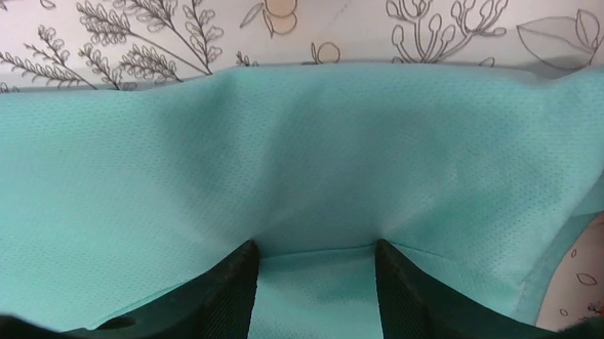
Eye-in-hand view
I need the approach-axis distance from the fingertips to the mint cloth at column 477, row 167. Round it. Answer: 0.01 m
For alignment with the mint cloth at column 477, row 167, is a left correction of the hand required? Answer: no
